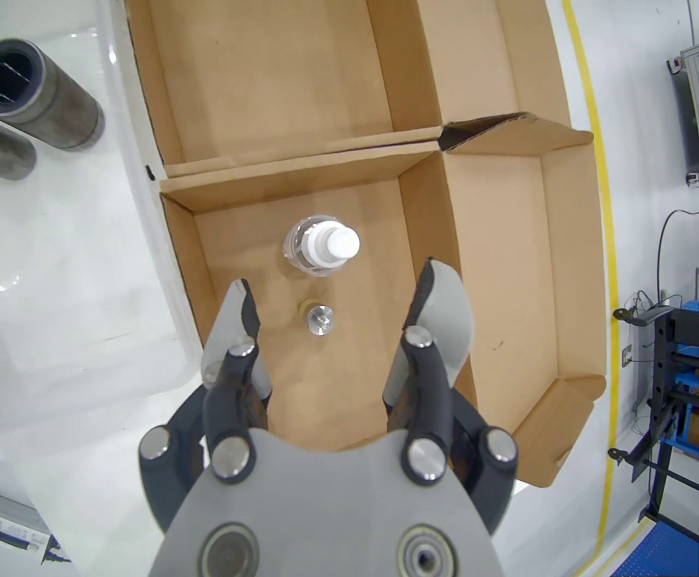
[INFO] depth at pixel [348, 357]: 27 cm.
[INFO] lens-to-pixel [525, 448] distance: 27 cm.
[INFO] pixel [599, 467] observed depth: 145 cm.
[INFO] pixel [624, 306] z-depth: 135 cm.
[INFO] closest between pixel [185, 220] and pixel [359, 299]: Pixel [185, 220].
